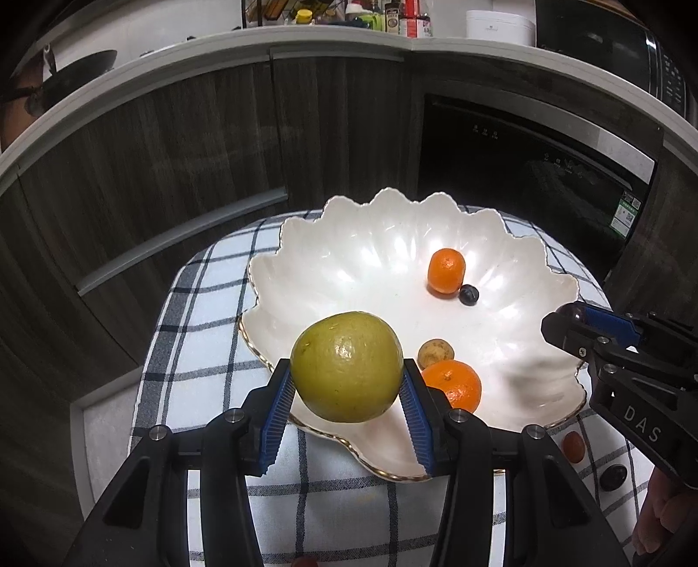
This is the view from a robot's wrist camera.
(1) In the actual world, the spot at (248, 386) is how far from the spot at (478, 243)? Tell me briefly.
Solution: roughly 27.4 centimeters
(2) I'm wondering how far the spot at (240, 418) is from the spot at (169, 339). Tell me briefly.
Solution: Straight line: 21.1 centimeters.
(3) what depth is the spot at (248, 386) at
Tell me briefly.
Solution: 20.0 centimeters or so.
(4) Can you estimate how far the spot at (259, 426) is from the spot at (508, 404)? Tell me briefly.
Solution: Just about 18.7 centimeters.
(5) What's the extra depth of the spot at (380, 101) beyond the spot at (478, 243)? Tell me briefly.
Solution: 28.5 centimeters.
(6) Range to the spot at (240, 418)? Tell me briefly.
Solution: Maybe 7.1 centimeters.
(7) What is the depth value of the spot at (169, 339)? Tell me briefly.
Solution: 22.5 centimeters, roughly.
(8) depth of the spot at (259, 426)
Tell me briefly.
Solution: I'd say 7.0 centimeters.
